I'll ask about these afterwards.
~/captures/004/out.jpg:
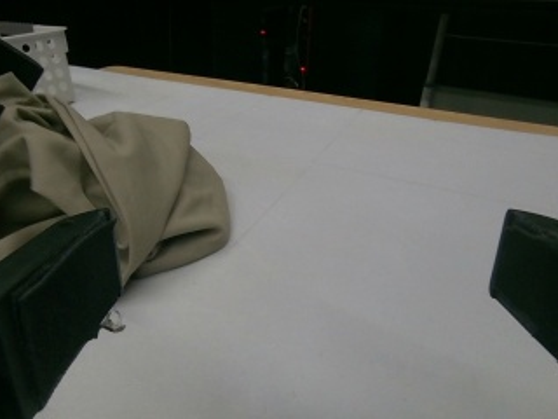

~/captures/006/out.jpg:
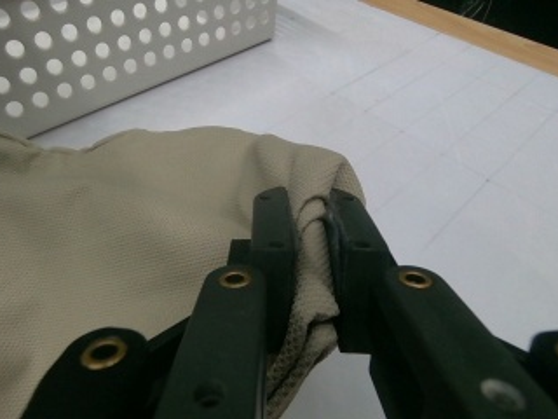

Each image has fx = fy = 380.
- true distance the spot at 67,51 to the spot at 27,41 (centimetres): 2
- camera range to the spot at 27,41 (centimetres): 20
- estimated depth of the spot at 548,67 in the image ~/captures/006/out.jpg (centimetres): 35
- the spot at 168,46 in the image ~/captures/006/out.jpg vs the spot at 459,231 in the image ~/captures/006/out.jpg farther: spot at 168,46 in the image ~/captures/006/out.jpg
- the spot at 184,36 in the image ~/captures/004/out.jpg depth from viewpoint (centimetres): 141
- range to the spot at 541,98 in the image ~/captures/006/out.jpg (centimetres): 28
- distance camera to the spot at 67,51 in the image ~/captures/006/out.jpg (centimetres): 22
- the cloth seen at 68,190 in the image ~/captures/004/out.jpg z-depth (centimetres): 19
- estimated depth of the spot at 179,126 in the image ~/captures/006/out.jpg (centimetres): 25
